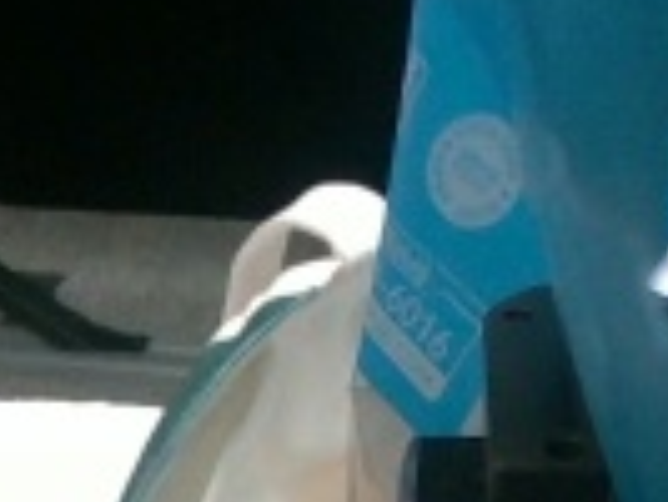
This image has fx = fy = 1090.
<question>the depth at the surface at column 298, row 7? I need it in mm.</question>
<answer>~1219 mm</answer>
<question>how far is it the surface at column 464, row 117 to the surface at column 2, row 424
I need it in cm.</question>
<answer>~38.2 cm</answer>
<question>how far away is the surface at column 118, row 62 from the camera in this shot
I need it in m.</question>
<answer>~1.339 m</answer>
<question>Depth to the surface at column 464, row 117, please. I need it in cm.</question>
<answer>~14.8 cm</answer>
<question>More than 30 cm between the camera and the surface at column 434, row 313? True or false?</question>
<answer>false</answer>
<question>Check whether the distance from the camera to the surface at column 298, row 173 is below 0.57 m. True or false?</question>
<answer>false</answer>
